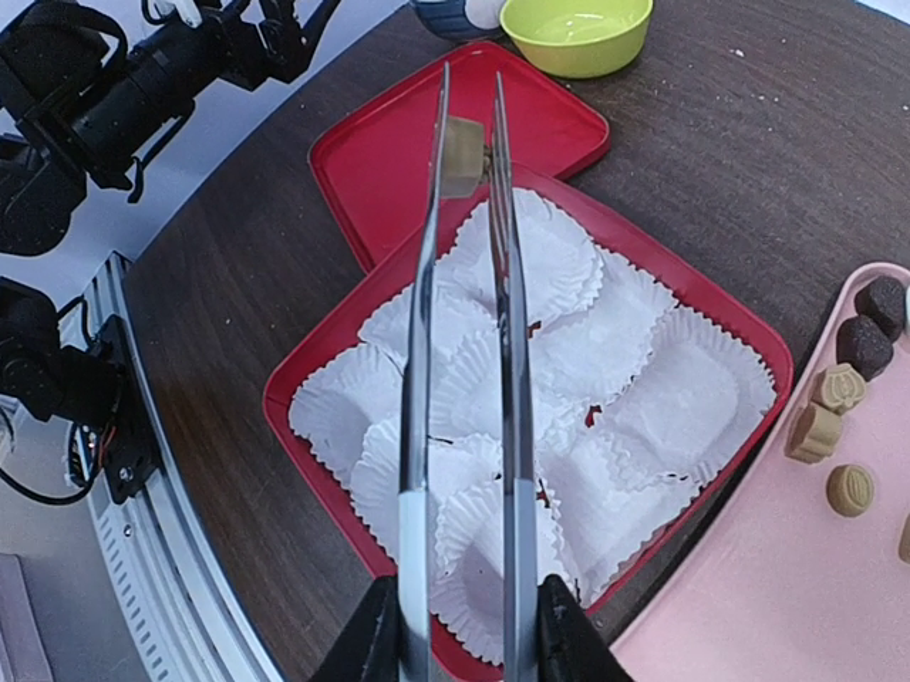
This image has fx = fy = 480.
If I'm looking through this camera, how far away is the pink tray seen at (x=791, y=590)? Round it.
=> I'd say 16cm.
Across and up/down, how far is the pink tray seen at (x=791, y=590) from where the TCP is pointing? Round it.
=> Slide 15cm to the right and 8cm down.
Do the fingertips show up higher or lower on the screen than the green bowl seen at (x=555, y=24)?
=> In the picture, the fingertips appear lower than the green bowl seen at (x=555, y=24).
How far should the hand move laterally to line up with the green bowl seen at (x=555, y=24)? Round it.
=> Roughly 7cm to the right for the green bowl.
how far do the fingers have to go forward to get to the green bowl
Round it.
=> Around 35cm to go.
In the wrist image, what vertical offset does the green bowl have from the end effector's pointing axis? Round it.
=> Around 19cm up, I think.
